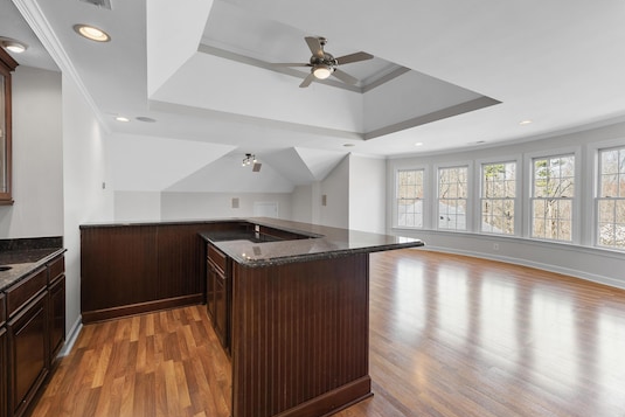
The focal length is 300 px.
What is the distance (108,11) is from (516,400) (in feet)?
11.4

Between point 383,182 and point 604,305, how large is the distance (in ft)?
15.5

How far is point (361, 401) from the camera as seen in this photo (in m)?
1.95

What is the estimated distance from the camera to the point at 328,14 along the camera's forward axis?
193cm

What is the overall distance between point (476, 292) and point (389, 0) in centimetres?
378

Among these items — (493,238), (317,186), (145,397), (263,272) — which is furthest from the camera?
(317,186)

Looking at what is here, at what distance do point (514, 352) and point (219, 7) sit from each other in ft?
14.5

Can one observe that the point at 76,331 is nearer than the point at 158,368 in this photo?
No

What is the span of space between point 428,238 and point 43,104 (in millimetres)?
7102

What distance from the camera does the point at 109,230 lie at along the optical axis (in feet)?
10.1

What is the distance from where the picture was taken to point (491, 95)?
3.33 metres

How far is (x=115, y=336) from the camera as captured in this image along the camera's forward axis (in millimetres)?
2758

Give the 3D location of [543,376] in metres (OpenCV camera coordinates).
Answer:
(1.69, 1.23, 2.24)

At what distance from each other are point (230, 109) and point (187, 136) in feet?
4.41

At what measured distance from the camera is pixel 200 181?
7.21 m

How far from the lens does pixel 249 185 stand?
807 centimetres

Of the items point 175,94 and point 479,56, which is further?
point 175,94

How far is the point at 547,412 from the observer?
6.14 feet

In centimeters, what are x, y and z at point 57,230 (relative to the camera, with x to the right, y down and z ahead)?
(-202, 17, 235)

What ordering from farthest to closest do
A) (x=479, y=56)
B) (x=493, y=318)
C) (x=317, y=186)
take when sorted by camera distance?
(x=317, y=186), (x=493, y=318), (x=479, y=56)

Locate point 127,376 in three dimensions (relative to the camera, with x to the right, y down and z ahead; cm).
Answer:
(-133, 121, 216)

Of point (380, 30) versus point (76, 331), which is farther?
point (76, 331)

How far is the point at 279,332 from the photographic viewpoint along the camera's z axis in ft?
5.43
